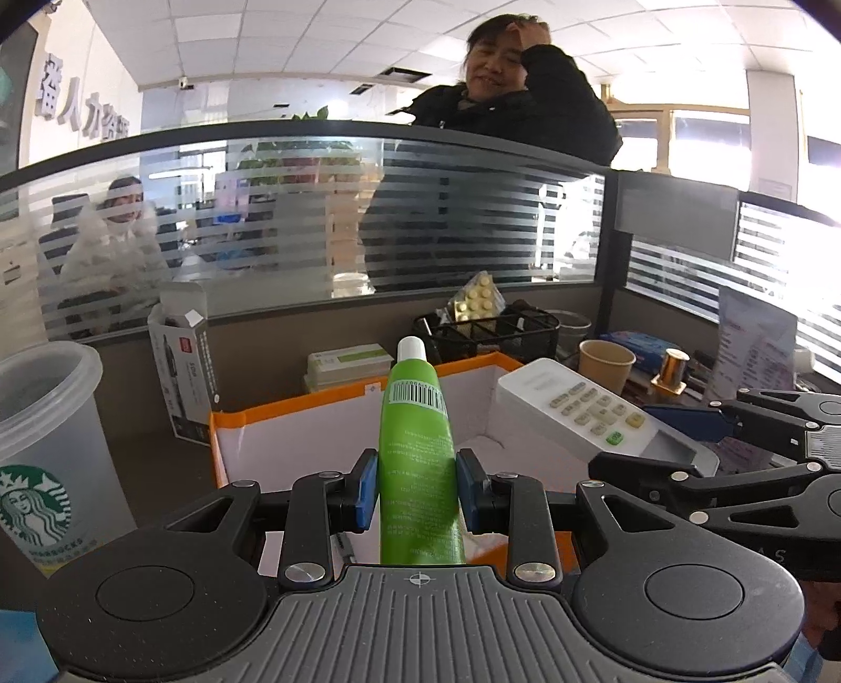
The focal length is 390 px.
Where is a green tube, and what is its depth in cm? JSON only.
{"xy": [419, 496], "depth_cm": 13.0}
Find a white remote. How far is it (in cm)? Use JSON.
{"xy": [565, 406], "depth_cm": 19.3}
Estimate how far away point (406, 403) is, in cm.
16.7
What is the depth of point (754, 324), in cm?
28.0
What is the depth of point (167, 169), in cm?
31.4
